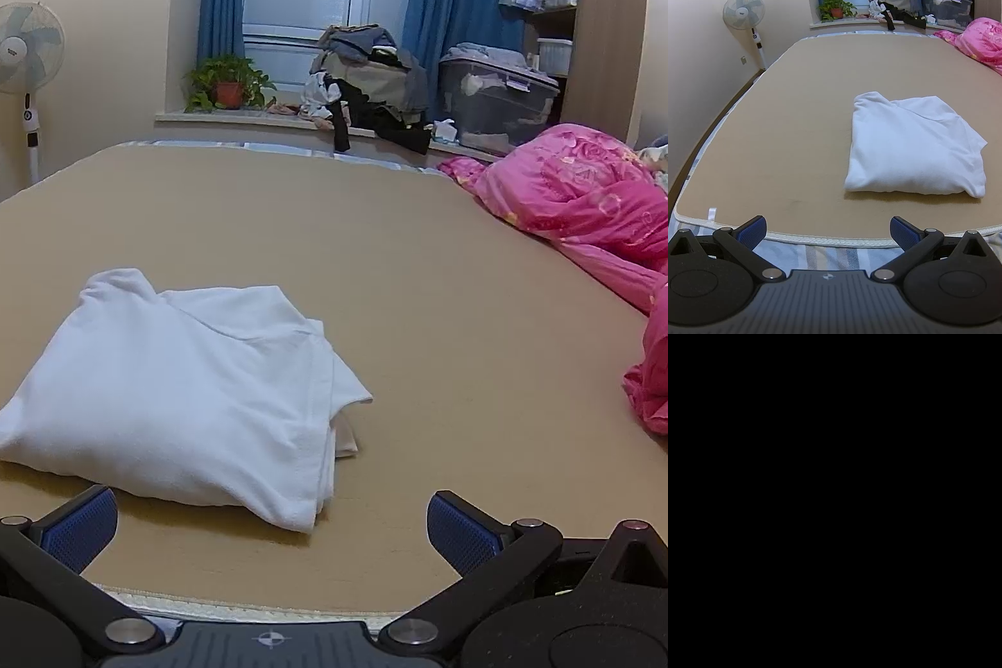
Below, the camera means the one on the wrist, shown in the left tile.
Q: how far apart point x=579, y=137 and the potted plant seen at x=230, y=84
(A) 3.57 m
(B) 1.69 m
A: B
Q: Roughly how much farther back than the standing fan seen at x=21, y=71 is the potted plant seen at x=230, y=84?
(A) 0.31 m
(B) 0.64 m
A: B
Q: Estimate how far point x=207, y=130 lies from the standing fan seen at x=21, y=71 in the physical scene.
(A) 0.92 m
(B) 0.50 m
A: A
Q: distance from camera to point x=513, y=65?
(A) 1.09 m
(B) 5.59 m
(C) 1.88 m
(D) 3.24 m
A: C
